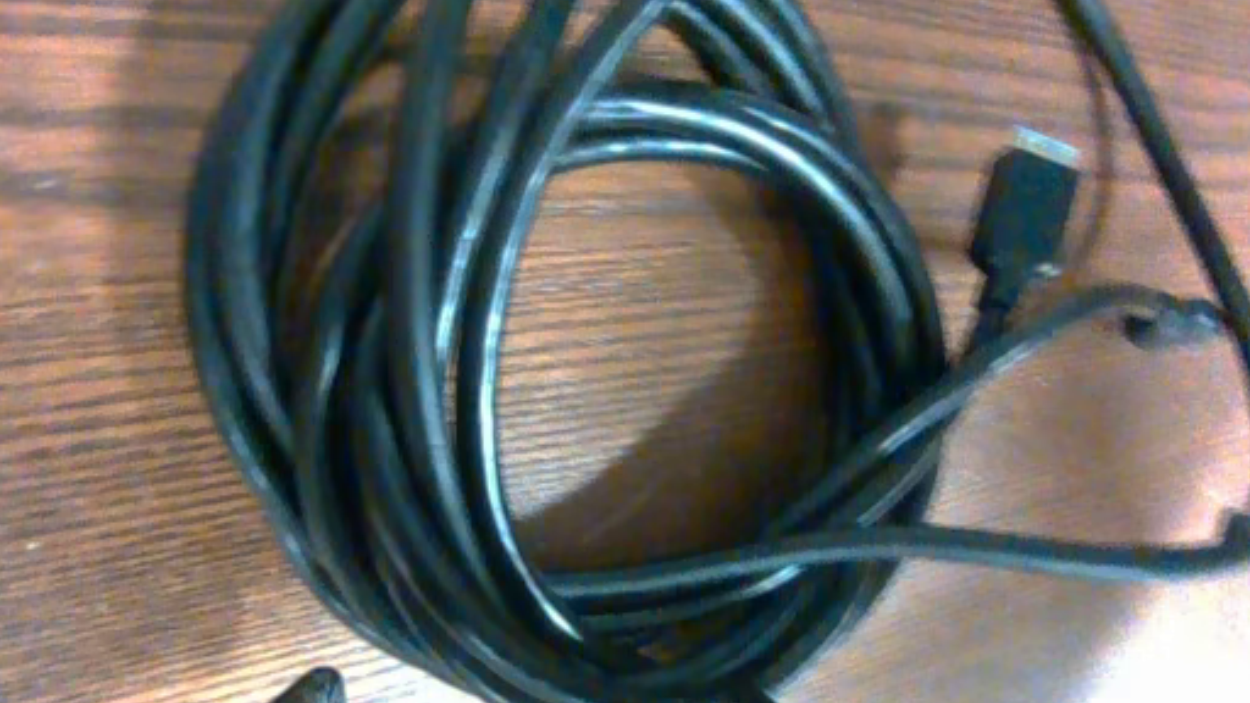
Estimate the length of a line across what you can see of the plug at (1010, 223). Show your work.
Real size: about 1.6 cm
Opposite edges: (979, 217), (1062, 235)
Size in the image = sqrt((1062 - 979)^2 + (235 - 217)^2) = 85 px
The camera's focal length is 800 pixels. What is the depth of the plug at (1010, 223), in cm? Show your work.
Distance from the camera = focal length * real size / size in the image = 800 * 1.6 / 85 = 15.1 cm
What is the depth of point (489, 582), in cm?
10.4
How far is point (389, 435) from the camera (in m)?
0.098
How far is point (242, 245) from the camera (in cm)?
9.7
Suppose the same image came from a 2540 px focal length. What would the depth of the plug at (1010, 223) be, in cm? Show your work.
Distance from the camera = focal length * real size / size in the image = 2540 * 1.6 / 85 = 47.8 cm
